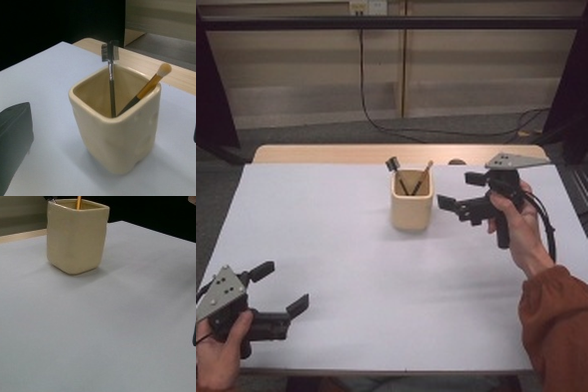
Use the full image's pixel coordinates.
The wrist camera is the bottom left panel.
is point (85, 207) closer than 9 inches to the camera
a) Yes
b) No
b
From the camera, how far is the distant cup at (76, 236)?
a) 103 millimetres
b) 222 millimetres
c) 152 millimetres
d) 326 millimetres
d
